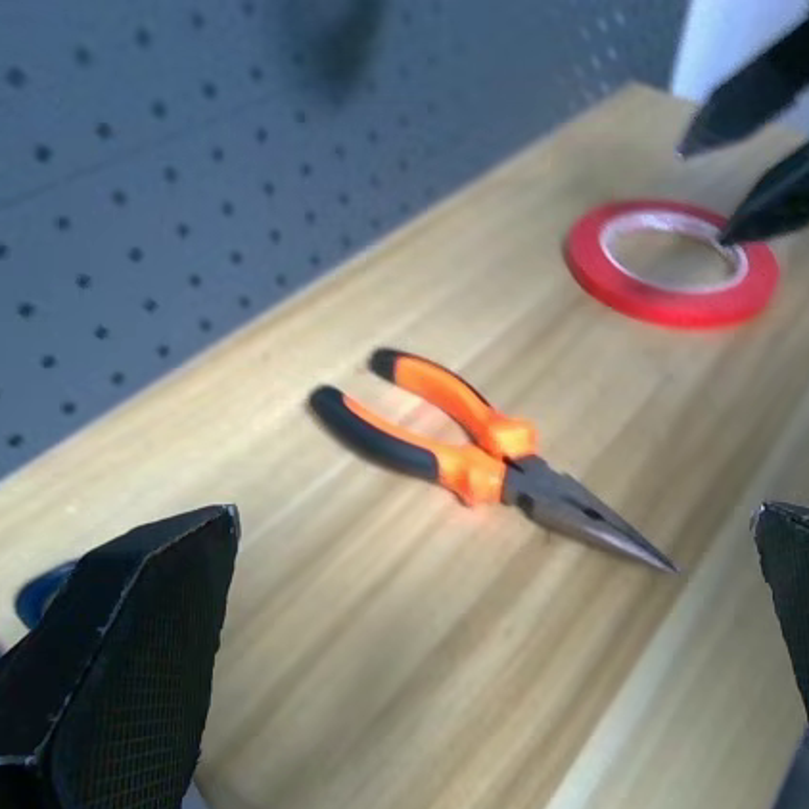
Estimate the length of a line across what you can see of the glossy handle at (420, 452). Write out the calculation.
Actual span ≈ 8.8 cm
Edges: (310, 403), (501, 489)
Span in the image = √((501 − 310)² + (489 − 403)²) = 209 px
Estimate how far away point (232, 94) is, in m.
0.297
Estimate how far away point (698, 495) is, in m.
0.301
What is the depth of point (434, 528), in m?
0.288
